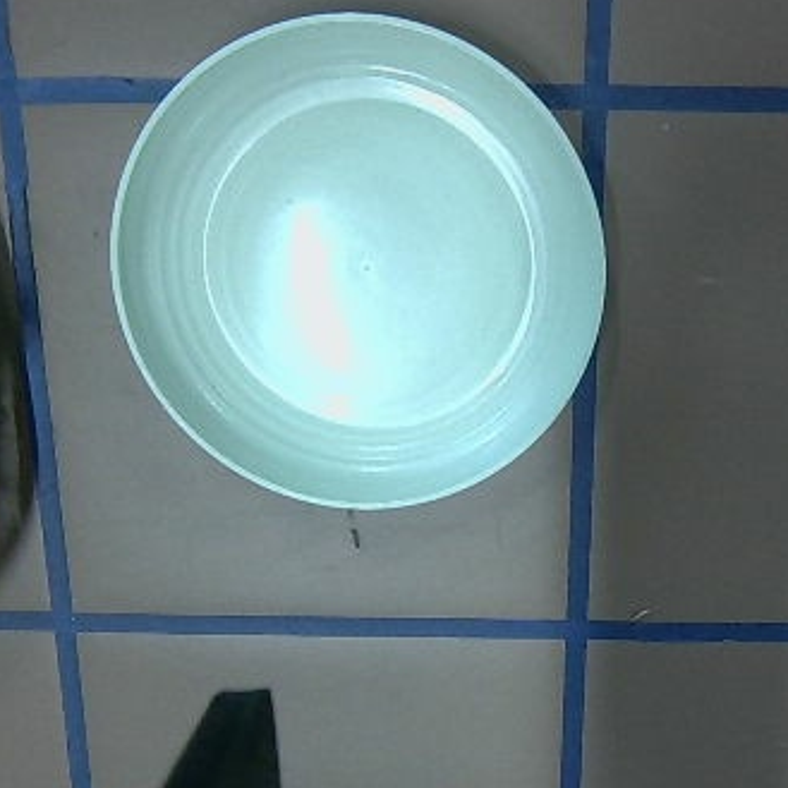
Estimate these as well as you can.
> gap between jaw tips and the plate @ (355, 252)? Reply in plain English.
Distance from the fingertips to the plate: 34.1 centimeters.
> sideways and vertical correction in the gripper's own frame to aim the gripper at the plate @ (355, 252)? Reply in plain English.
It's 9.3 centimeters left and 5.1 centimeters up in the gripper's frame.
